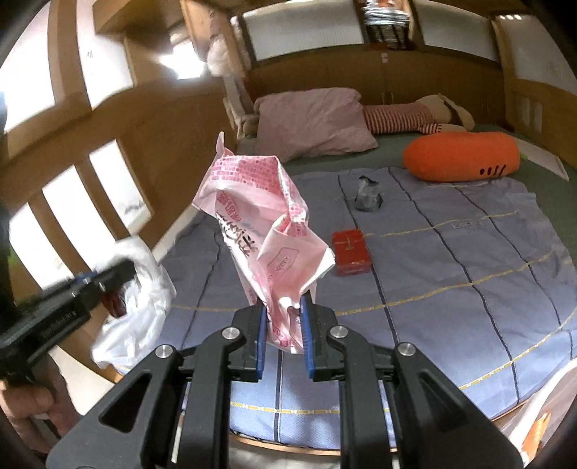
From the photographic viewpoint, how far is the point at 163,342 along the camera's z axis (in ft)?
1.036

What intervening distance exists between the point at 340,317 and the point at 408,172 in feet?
1.665

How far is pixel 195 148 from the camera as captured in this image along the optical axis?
0.715m

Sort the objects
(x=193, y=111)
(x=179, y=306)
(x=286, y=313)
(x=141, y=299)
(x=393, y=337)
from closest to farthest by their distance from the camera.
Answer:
(x=286, y=313) → (x=141, y=299) → (x=393, y=337) → (x=179, y=306) → (x=193, y=111)

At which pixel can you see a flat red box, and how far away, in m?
(352,253), 0.366 m

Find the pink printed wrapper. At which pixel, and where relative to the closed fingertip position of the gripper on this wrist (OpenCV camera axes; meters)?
(260,231), offset (-0.014, -0.038, -0.022)

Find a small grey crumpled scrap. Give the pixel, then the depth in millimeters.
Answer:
(368, 197), 451 millimeters

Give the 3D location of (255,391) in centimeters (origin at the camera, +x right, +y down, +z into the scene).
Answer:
(-4.0, 20.2, 23.4)

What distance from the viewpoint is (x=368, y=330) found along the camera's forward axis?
0.270 m

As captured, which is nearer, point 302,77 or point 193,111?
point 193,111

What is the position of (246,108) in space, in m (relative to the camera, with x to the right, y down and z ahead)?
(-0.216, -0.688, 1.054)

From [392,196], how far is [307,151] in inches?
17.01

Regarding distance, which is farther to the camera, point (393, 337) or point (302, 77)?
point (302, 77)

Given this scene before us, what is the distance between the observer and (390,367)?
61mm

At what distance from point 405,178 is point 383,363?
0.619 meters

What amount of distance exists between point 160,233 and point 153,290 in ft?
1.528

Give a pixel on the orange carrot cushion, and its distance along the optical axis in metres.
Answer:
[462,155], 0.426 metres

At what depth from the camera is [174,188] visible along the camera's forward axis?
610 millimetres

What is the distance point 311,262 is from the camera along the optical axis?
10.6 cm

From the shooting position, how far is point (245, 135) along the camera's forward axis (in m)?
1.033

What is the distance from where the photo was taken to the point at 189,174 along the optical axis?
26.73 inches
